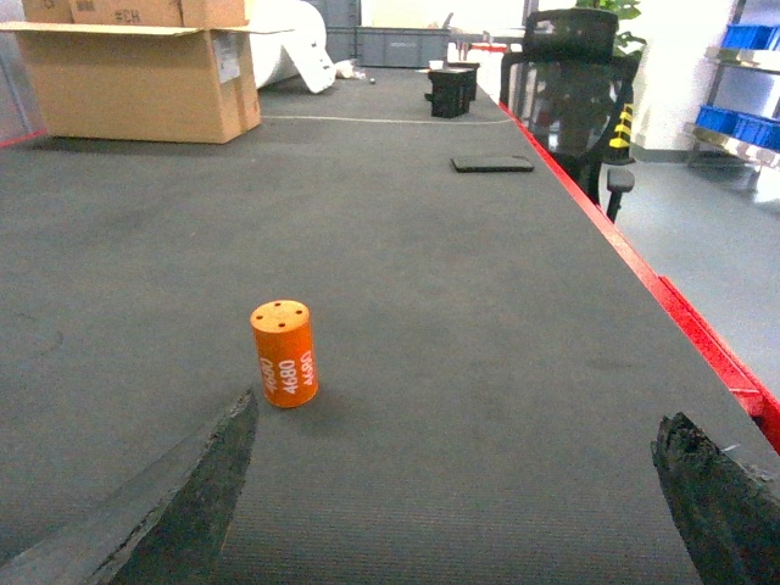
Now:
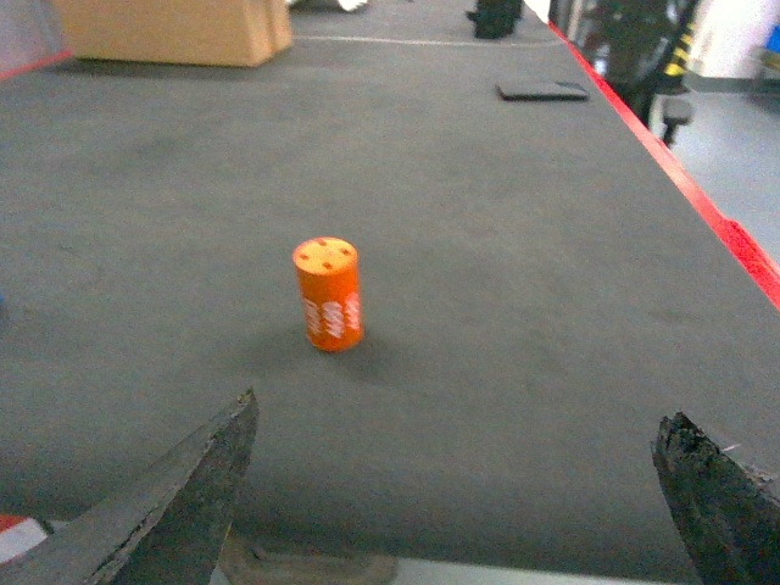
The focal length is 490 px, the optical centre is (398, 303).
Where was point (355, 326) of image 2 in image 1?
[309, 382]
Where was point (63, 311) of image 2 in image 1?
[20, 377]
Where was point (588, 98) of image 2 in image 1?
[534, 169]
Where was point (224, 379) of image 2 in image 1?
[180, 438]
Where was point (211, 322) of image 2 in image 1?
[169, 383]
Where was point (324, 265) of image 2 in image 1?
[279, 324]
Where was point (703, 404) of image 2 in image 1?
[636, 444]
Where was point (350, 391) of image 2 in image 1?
[303, 445]
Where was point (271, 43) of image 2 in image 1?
[240, 121]
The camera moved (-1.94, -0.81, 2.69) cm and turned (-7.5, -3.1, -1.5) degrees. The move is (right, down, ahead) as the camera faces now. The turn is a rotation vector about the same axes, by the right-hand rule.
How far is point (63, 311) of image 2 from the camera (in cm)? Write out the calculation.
Match in image 1: (20, 377)
Lens distortion: small
Corrected for the turn = (20, 377) rotated by (7.5, 3.1, 1.5) degrees = (63, 302)
Shift in y = 302 - 311 = -9 px, too small to triangulate
Depth: about 43.4 cm
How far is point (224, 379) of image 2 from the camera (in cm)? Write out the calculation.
Match in image 1: (180, 438)
Lens distortion: small
Corrected for the turn = (180, 438) rotated by (7.5, 3.1, 1.5) degrees = (214, 364)
Shift in y = 364 - 379 = -15 px
Pixels from centre = 364 - 303 = 61 px
Depth = (focal length * move down - pixels from centre * move ahead) / shift = (490 * (-0.81) - 61 * 2.69) / (-15) = (-396.9 - 164.09) / (-15) = -560.99 / (-15) = 37.4 cm
